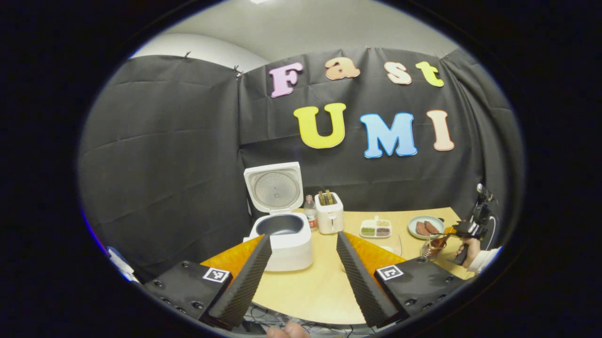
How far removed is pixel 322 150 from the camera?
41.74 inches

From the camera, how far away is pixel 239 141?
130.3cm

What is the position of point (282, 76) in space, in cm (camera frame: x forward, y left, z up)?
(107.4, 17.3, 96.4)

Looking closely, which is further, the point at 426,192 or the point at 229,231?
the point at 229,231

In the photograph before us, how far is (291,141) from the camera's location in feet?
3.720

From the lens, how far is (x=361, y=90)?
862 mm

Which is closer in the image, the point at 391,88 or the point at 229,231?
the point at 391,88

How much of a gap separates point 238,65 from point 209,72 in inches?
22.41

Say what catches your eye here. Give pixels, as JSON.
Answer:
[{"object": "cooker", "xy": [284, 234]}, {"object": "holder", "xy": [430, 249]}]

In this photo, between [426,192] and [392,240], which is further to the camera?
[426,192]

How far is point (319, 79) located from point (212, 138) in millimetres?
999

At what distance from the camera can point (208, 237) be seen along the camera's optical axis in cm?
85.5

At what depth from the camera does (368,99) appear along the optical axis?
0.859 m

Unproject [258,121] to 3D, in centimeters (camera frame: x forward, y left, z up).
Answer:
(122.0, 38.8, 50.1)

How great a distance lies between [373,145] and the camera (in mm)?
919

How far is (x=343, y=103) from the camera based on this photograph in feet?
3.082

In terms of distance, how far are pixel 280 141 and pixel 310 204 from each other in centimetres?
63.8

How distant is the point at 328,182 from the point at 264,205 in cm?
52.4
